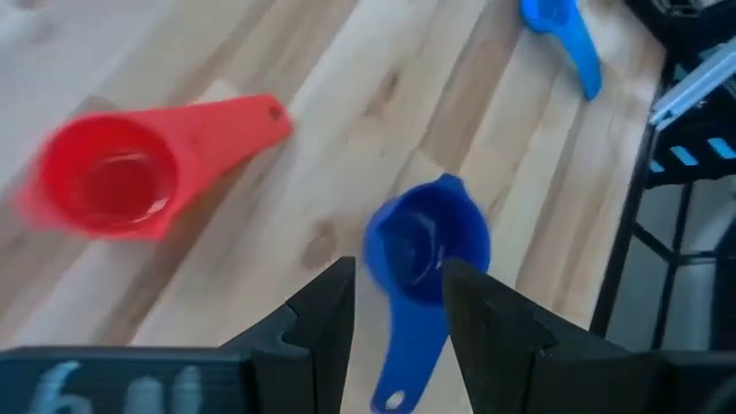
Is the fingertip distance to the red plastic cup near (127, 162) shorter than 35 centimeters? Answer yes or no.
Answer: Yes
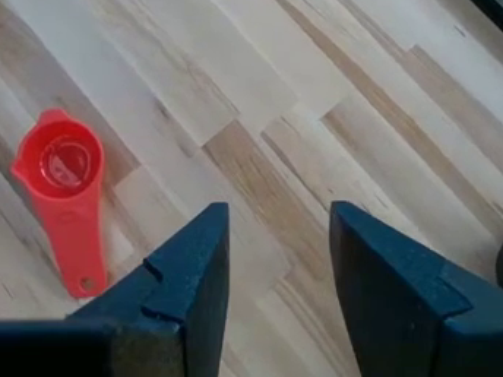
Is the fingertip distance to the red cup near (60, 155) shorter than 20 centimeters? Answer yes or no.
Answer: No
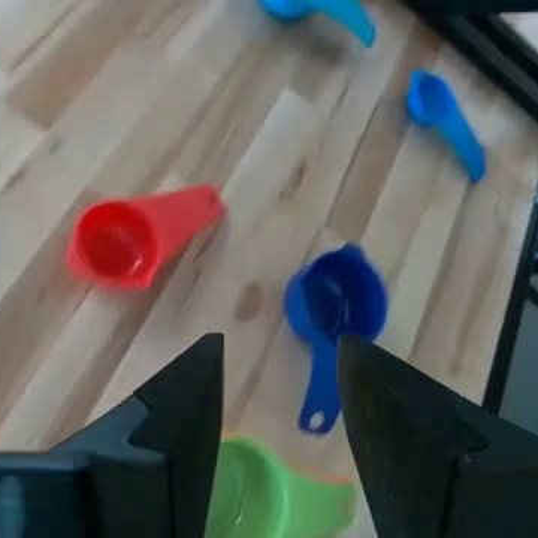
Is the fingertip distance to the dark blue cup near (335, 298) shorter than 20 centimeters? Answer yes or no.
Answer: No
